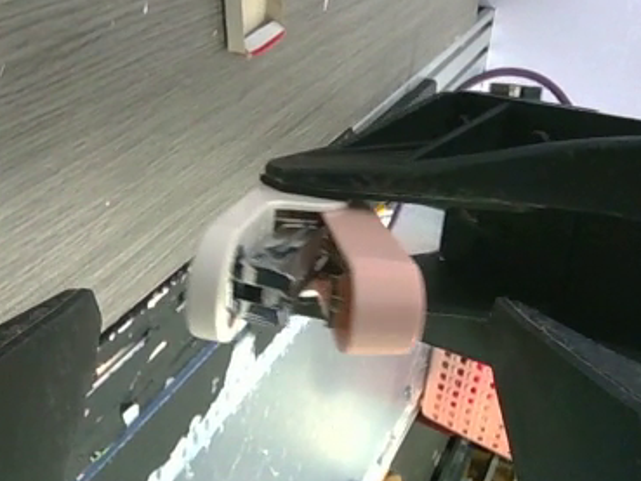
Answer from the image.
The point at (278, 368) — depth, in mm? Approx. 484 mm.
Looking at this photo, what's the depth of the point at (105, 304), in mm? Approx. 290 mm.
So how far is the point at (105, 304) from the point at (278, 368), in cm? Approx. 21.3 cm.
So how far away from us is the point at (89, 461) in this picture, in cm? Approx. 30.9 cm.
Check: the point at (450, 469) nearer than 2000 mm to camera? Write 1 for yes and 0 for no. 0
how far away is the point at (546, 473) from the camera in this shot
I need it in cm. Approx. 11.3 cm.
